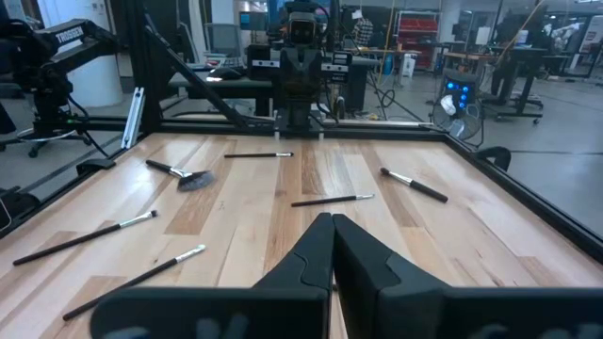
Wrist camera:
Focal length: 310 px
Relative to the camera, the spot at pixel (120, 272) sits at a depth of 0.328 m.
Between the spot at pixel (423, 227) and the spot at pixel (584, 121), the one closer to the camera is the spot at pixel (423, 227).
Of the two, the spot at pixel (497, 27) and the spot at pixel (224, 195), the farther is the spot at pixel (497, 27).
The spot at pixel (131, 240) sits 0.377 m from the camera.
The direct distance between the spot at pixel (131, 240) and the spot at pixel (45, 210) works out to 0.163 m.
